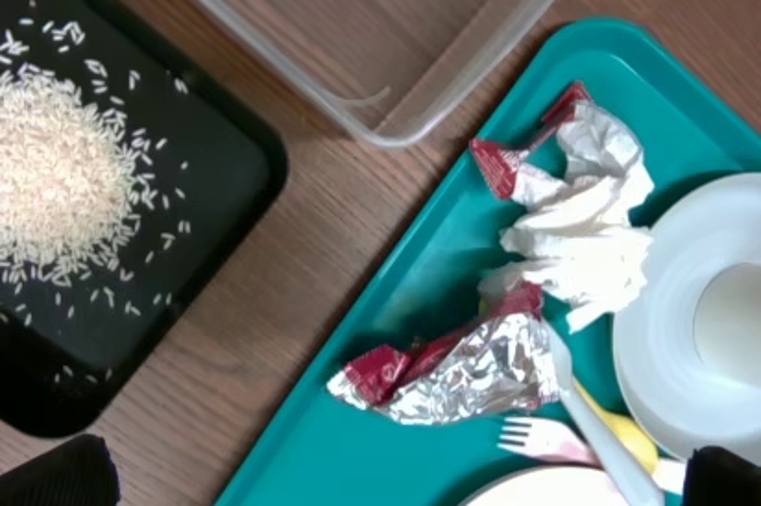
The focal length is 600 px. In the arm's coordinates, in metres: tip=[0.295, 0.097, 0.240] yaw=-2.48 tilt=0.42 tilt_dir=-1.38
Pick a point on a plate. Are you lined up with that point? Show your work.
Plate: at (758, 218)
Spot straight below the gripper: (309, 281)
Offset right in the picture ≈ 0.280 m
Offset up in the picture ≈ 0.038 m
Picture right, in the arm's axes = (cos(yaw), sin(yaw)) = (cos(-2.48), sin(-2.48)) = (-0.789, -0.614)
Picture up, in the arm's axes = (-sin(yaw), cos(yaw)) = (0.614, -0.789)
Move = offset right × picture right + offset up × picture up = 0.280 × (-0.789, -0.614) + 0.038 × (0.614, -0.789) = (-0.198, -0.202) m
New position = tip + move = (0.295, 0.097) + (-0.198, -0.202) = (0.097, -0.105) m
Distance to move = √((-0.198)² + (-0.202)²) = 0.283 m
Lined up (within 0.02 m)? 0.283 ≥ 0.02, so no
